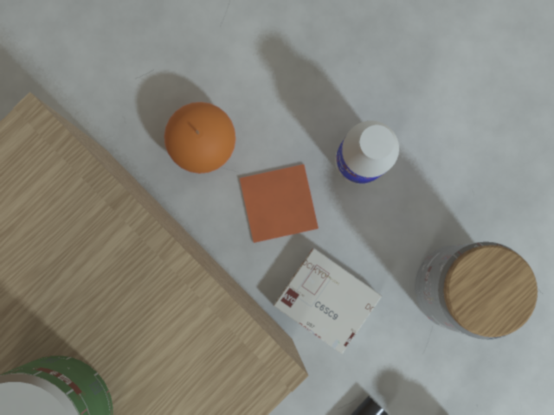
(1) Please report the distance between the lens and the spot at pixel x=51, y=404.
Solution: 498mm
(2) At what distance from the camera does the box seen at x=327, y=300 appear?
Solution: 896mm
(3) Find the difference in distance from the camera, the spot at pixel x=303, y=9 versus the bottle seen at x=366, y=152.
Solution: 144mm
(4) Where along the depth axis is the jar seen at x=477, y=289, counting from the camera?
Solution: 778mm
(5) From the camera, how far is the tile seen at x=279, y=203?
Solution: 923mm
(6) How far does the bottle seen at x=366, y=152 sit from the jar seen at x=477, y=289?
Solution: 150mm
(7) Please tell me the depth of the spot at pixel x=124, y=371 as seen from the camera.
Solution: 608mm
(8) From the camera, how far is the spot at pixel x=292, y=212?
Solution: 923mm
